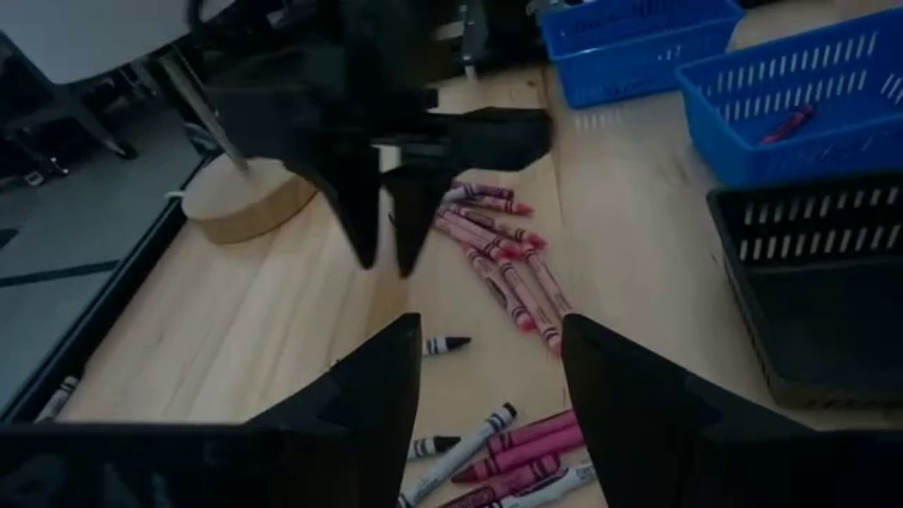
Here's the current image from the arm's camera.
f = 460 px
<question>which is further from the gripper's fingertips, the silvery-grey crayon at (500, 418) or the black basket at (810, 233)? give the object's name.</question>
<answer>black basket</answer>
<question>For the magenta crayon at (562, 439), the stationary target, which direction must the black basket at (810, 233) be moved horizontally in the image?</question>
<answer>left</answer>
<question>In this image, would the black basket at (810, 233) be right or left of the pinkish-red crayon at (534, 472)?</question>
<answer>right</answer>
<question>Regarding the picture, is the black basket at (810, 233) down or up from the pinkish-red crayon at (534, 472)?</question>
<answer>up</answer>
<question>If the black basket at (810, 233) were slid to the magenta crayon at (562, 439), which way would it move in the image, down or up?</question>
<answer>down</answer>
